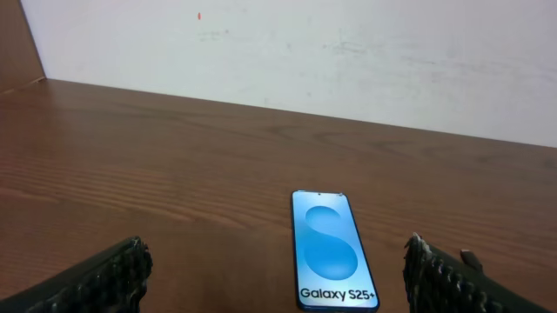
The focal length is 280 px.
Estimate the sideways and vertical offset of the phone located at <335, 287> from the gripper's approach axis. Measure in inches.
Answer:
right by 2.0 inches; down by 5.9 inches
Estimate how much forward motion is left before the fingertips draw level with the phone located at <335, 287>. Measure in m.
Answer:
0.109 meters
